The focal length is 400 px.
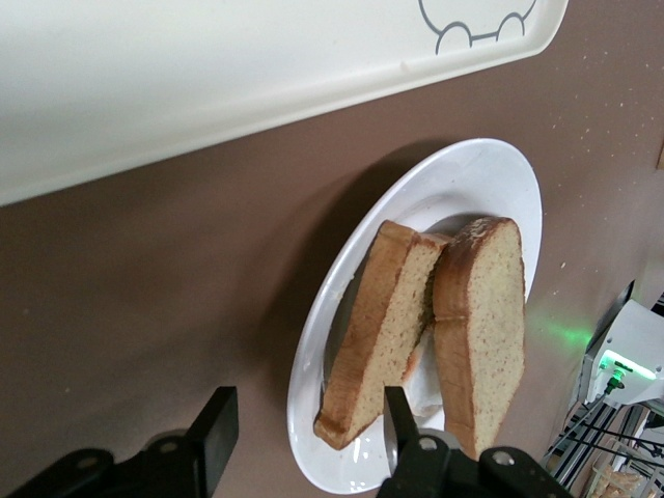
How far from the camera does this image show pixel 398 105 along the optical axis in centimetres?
19.6

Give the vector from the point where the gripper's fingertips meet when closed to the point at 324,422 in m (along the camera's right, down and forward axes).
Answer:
(0.005, 0.019, 0.028)

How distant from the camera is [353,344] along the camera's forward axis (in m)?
0.18

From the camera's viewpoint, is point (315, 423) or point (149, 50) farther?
point (315, 423)

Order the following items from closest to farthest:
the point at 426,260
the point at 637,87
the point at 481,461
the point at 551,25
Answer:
the point at 481,461, the point at 426,260, the point at 551,25, the point at 637,87

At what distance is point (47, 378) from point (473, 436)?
0.678ft

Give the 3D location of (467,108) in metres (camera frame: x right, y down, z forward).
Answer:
(0.077, -0.085, 0.233)

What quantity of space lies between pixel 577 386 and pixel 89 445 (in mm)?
780

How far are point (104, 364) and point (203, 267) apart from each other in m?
0.05

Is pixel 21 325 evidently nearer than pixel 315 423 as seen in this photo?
Yes

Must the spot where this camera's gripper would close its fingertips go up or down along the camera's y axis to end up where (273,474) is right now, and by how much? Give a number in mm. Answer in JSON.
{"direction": "down", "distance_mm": 63}

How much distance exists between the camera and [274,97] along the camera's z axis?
0.494 feet

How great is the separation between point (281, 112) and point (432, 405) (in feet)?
0.65

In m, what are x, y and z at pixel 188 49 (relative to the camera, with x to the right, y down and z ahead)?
(-0.047, -0.065, 0.127)

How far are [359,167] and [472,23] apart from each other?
10.0cm

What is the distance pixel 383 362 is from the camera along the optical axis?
190mm

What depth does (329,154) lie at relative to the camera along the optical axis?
0.584 ft

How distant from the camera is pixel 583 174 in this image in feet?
1.27

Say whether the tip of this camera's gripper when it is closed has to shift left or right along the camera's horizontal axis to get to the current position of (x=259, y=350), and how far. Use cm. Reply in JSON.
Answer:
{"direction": "left", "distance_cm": 2.5}

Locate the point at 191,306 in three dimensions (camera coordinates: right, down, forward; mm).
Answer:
(-57, 21, 158)

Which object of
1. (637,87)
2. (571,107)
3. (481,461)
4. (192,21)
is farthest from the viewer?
(637,87)

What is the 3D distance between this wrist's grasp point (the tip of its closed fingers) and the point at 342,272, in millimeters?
56

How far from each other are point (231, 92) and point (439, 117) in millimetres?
123

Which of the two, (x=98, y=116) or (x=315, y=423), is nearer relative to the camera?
(x=98, y=116)

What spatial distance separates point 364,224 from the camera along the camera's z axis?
0.17 m

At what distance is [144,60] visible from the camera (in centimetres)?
12.0

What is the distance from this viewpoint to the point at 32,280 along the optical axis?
12.1 cm
